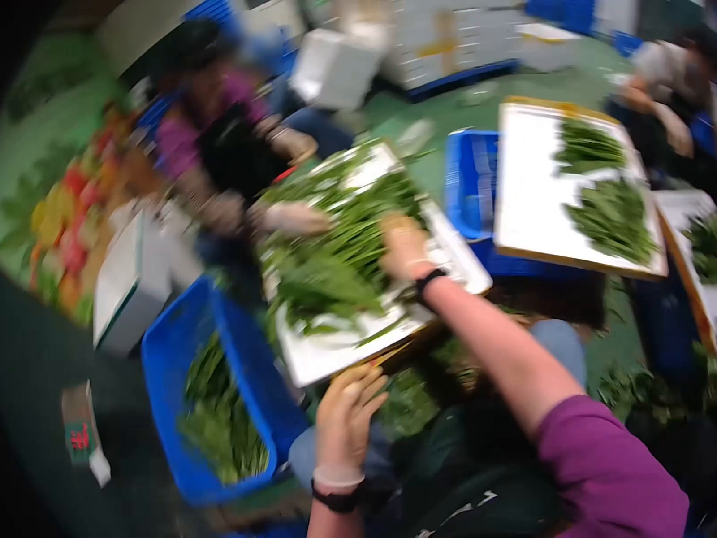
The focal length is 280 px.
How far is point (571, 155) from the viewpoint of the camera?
0.563 metres

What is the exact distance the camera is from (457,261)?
558 millimetres

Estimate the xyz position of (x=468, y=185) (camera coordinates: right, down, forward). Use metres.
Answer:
(0.295, -0.230, 0.682)

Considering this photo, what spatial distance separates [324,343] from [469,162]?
640 millimetres

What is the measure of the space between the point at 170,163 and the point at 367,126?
3.764 feet

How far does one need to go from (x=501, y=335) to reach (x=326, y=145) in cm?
125.7

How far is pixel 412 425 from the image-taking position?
72.3 cm

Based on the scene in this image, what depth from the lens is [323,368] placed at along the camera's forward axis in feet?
1.763

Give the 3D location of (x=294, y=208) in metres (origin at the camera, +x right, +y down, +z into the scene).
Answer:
(-0.148, -0.135, 0.604)

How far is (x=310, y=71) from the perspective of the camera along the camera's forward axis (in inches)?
56.55

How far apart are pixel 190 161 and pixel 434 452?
911 mm

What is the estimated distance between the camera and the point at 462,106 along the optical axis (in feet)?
4.229

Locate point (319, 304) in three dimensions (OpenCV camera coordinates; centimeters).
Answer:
(-8.3, 7.4, 57.8)

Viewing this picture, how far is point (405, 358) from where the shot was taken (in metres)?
0.870

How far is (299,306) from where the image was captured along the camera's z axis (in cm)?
61.4

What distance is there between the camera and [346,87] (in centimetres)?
144.8
